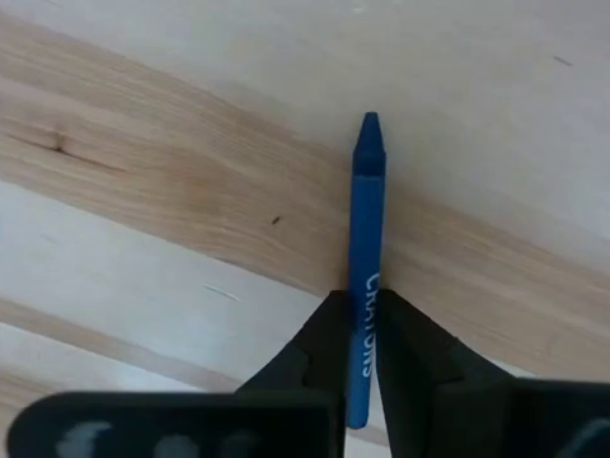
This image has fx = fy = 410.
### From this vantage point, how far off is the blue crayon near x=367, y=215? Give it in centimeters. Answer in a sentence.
Along the camera's viewing axis, the blue crayon near x=367, y=215 is 9.0 cm out.

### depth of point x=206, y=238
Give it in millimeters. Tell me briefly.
The distance between the lens and point x=206, y=238 is 107 mm.

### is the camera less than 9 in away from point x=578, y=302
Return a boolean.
True

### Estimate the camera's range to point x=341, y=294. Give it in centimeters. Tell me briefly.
The distance from the camera to point x=341, y=294 is 9.8 cm.

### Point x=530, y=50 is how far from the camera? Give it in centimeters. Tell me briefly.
Point x=530, y=50 appears at a camera distance of 8.5 cm.

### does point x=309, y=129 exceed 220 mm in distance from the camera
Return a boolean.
False

